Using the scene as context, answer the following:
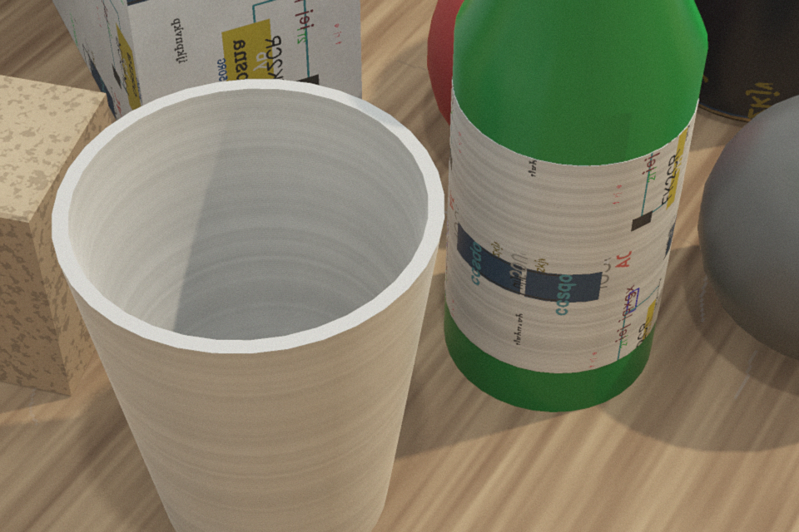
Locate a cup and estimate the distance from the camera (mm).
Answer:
(254, 261), 339 mm

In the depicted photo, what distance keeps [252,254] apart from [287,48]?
84 millimetres

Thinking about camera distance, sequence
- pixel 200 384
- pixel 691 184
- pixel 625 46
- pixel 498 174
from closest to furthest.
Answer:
pixel 200 384 → pixel 625 46 → pixel 498 174 → pixel 691 184

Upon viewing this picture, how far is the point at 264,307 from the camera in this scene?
0.348 meters

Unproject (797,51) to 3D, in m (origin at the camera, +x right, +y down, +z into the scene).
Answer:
(0.109, -0.059, 0.415)

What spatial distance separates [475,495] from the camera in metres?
0.351

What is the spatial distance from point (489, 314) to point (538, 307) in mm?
14

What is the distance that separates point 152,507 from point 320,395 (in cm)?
8.8

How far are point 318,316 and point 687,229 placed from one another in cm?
11.7

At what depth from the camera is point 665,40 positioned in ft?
0.980

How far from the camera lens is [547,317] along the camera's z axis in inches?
13.48

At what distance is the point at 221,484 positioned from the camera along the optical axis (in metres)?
0.301

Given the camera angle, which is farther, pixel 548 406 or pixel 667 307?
pixel 667 307

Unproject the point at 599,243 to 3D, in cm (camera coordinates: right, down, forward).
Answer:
(4.3, -0.5, 32.6)

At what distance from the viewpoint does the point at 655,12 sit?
0.295 meters

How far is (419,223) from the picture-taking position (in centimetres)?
29.8

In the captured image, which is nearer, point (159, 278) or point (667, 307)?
point (159, 278)

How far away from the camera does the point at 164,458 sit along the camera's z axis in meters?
0.304
